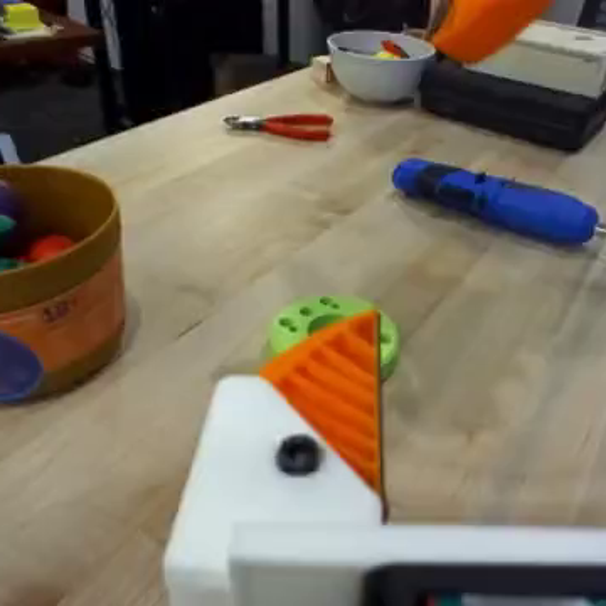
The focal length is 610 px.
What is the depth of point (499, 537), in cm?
10.3
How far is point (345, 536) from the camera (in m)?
0.103
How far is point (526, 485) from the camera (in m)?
0.355
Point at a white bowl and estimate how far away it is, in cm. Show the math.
Position in the image: (379, 63)
Endpoints: (332, 67), (425, 67)
Apparent size = 425 - 332 = 93 px
Actual size ~ 12.7 cm
Distance from the camera = focal length * actual size / apparent size = 610 * 12.7 / 93 = 83.3 cm
